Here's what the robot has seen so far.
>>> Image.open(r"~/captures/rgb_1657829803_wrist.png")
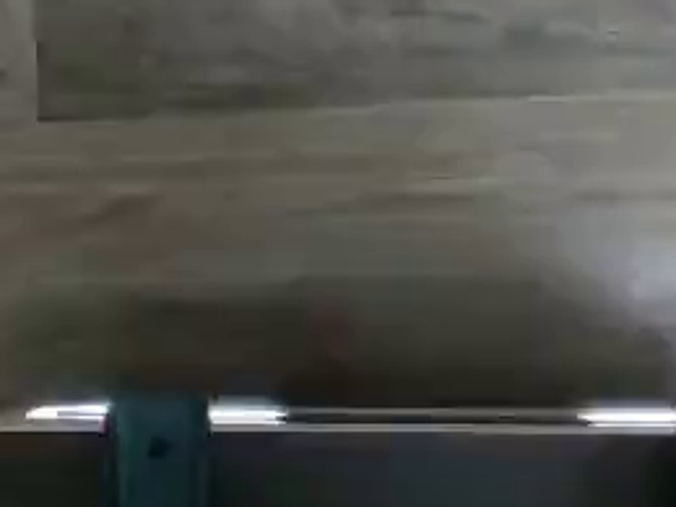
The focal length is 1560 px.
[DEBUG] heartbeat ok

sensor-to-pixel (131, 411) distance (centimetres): 64.3
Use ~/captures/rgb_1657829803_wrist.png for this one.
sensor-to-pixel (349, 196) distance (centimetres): 98.6
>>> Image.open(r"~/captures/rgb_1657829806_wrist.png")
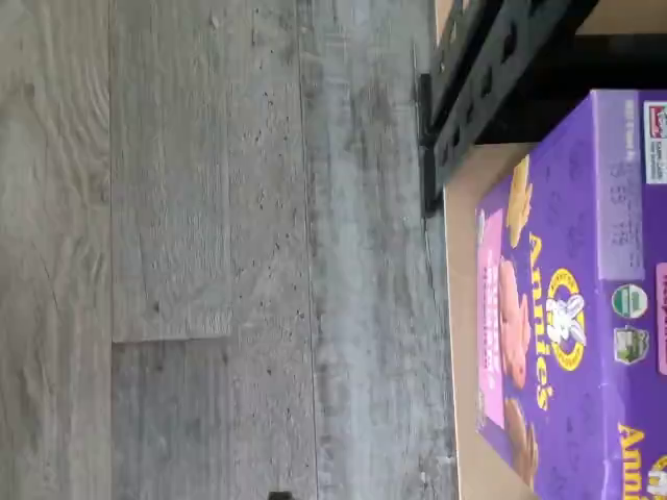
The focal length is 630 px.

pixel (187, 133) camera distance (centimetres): 46.8
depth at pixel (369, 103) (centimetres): 47.1
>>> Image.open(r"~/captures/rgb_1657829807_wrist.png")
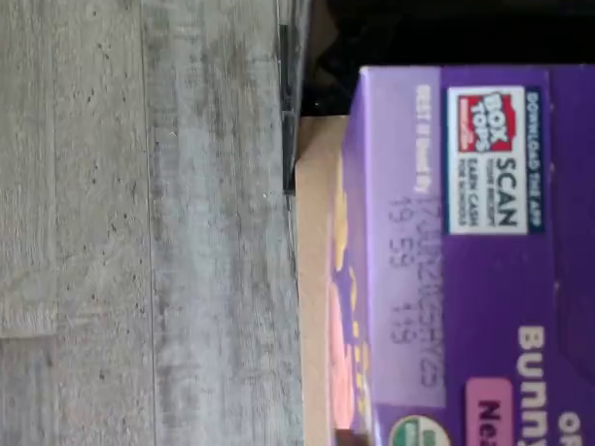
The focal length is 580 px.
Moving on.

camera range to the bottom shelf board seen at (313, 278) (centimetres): 29.7
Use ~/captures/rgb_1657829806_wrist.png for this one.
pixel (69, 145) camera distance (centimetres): 46.7
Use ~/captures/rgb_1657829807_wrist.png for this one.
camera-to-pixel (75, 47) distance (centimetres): 37.5
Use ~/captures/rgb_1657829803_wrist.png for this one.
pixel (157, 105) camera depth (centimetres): 98.8
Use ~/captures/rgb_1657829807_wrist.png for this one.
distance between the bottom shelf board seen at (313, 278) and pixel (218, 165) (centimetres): 11.6
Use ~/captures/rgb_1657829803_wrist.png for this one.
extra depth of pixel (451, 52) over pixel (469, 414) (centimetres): 26.0
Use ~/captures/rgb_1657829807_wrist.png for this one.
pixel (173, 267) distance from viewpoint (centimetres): 36.7
